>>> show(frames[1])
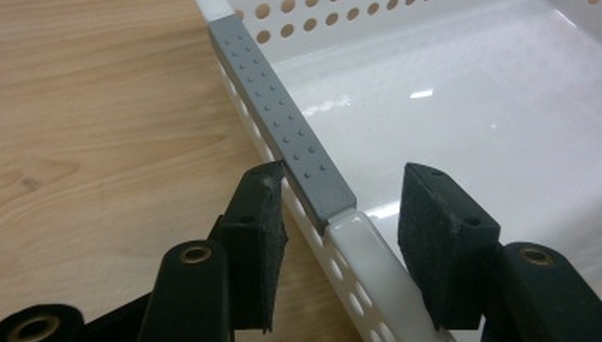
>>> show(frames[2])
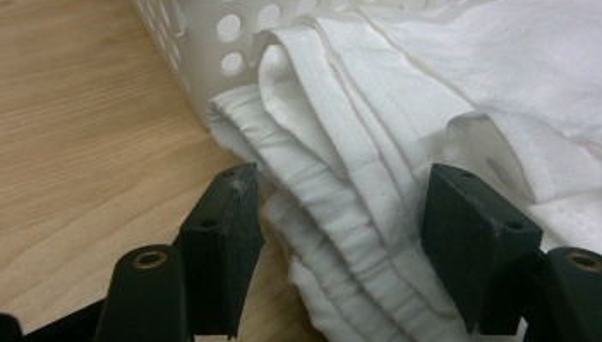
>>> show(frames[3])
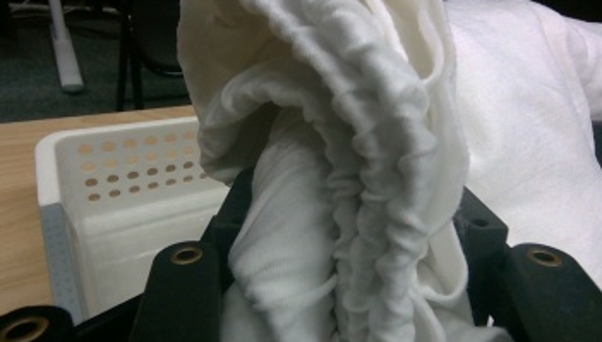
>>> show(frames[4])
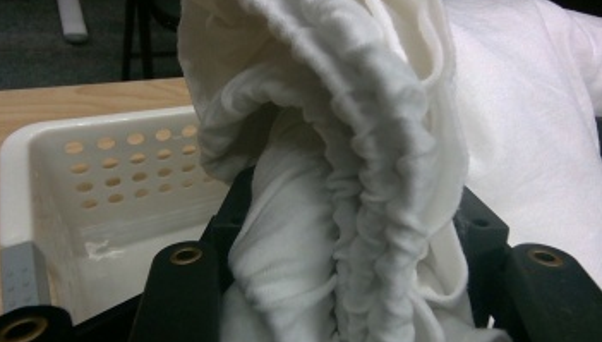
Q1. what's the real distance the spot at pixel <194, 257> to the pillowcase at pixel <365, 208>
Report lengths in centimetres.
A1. 3.5 centimeters

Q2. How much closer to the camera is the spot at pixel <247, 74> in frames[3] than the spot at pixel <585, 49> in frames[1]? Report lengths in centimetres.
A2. 17.9 centimeters

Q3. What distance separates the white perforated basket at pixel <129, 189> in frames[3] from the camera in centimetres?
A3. 30.4 centimeters

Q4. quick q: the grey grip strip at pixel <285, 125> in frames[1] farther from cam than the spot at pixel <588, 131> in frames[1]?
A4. no

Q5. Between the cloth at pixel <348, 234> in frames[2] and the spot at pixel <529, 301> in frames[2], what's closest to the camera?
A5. the spot at pixel <529, 301> in frames[2]

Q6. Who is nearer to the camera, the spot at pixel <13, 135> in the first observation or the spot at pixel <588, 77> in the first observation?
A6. the spot at pixel <13, 135> in the first observation

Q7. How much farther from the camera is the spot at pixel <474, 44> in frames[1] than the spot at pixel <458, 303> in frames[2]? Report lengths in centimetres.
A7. 17.1 centimeters

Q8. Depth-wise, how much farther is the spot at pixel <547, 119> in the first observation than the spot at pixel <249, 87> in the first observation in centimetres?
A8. 9.0 centimeters

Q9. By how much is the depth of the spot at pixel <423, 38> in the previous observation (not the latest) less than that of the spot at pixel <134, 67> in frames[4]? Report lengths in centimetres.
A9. 105.9 centimeters

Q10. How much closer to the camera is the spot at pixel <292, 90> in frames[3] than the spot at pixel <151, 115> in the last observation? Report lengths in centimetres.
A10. 13.2 centimeters

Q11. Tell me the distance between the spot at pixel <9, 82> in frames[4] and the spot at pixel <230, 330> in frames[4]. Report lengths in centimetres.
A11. 132.1 centimeters

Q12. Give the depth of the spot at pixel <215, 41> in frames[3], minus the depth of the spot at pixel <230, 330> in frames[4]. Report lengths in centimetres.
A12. 2.0 centimeters

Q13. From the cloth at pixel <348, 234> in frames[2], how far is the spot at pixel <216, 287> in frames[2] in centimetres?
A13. 3.8 centimeters

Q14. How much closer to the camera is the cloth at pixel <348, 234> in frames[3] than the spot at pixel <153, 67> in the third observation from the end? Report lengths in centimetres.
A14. 11.5 centimeters

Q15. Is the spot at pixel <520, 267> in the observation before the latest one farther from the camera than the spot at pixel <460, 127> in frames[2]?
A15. no

